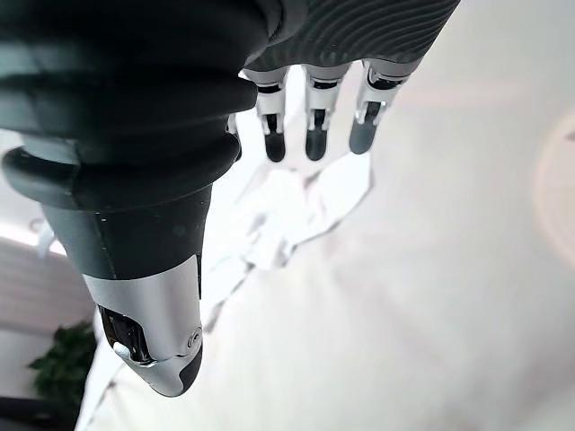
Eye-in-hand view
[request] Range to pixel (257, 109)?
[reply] 14 cm from the camera.
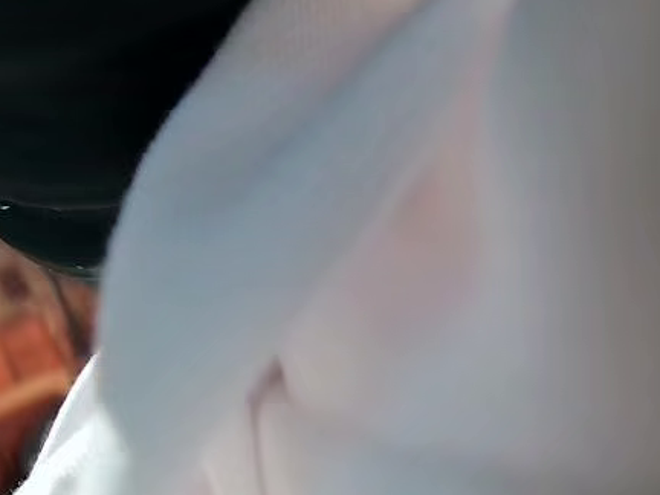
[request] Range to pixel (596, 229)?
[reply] 8 cm from the camera.
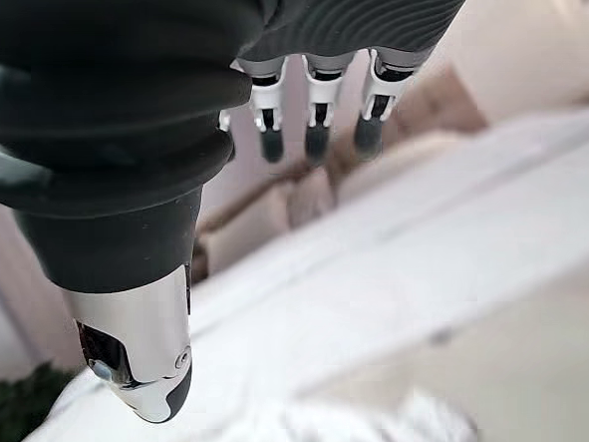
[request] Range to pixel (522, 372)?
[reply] 24 cm from the camera.
